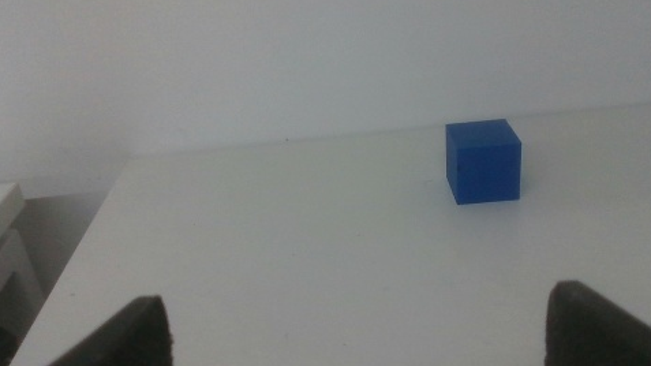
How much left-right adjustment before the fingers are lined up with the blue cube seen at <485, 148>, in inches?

4.1 in to the right to line up with the blue cube seen at <485, 148>.

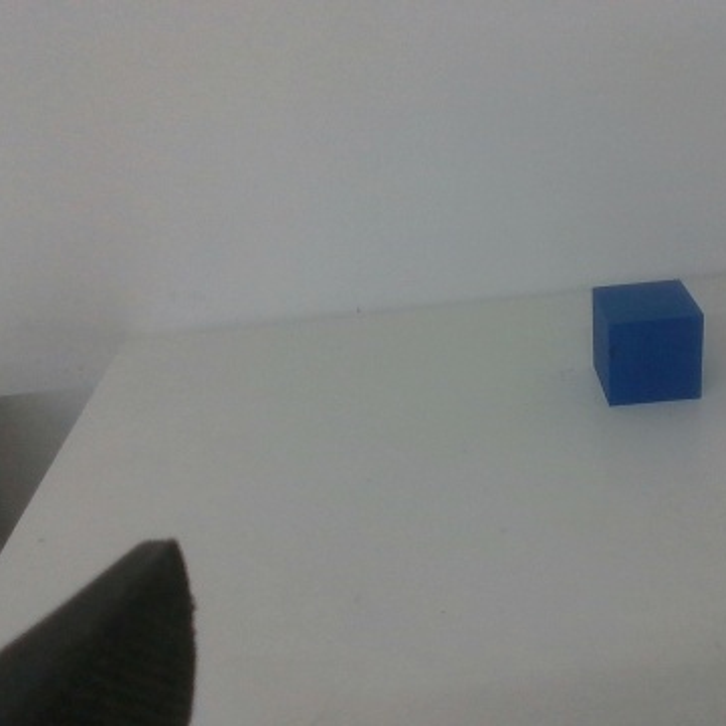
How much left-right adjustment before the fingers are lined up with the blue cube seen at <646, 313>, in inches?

4.0 in to the right to line up with the blue cube seen at <646, 313>.

